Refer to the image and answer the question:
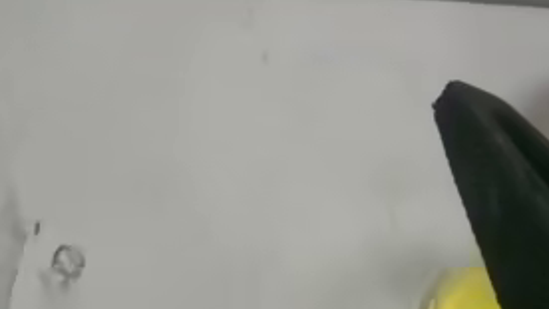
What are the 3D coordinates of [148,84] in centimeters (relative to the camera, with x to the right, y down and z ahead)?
(-6.5, -3.6, 32.7)

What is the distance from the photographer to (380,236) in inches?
11.49

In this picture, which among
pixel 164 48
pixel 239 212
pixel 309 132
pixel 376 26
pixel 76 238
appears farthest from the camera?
pixel 376 26

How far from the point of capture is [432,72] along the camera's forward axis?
1.191ft

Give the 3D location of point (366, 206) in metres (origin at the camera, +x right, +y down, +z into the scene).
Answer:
(0.039, 0.022, 0.301)

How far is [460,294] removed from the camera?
0.28 meters

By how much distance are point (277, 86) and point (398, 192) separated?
0.08 m

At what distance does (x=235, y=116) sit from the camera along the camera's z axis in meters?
0.32

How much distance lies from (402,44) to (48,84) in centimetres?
19.4

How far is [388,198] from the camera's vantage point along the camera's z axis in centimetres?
30.6

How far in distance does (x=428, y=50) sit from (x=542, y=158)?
28.0 centimetres

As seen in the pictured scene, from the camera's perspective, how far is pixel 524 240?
0.328 feet

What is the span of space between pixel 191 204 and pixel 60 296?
70 millimetres

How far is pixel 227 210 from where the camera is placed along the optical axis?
11.31 inches

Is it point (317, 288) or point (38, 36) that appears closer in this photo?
point (317, 288)

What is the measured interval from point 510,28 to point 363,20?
0.08 metres

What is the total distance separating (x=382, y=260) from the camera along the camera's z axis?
28.5 centimetres

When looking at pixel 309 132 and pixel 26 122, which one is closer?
pixel 26 122

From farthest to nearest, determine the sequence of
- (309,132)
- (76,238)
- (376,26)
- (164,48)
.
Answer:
(376,26) > (164,48) > (309,132) > (76,238)

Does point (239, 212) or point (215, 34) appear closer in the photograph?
point (239, 212)

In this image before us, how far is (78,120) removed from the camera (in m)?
0.30

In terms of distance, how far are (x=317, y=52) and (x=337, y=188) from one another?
0.296 ft

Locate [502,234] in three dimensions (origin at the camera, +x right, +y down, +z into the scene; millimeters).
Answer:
(33, 12, 106)
